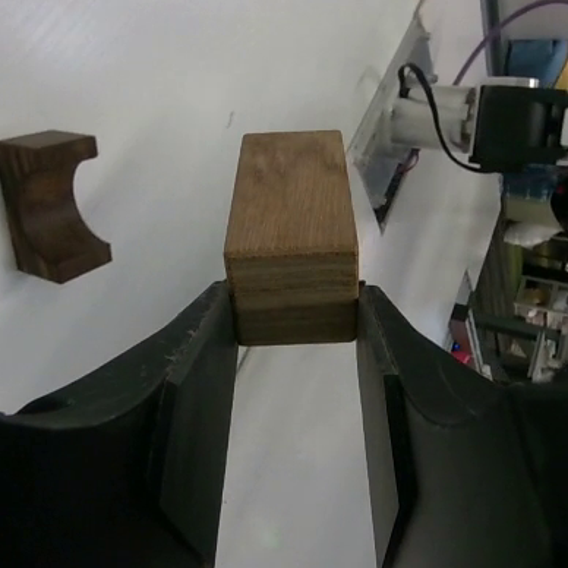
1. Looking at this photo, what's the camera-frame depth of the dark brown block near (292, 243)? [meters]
About 0.127 meters.
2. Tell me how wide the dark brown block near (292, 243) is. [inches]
About 1.2 inches.
